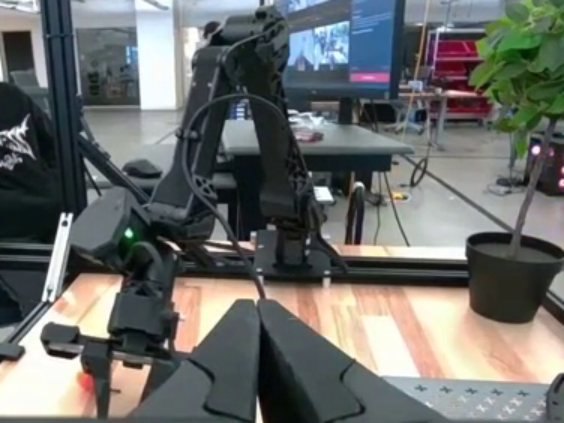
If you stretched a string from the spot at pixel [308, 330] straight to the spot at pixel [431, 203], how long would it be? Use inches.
Approximately 179 in
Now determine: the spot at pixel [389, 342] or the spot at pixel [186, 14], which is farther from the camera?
The spot at pixel [186, 14]
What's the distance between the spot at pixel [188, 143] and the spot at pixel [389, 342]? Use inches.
Approximately 14 in
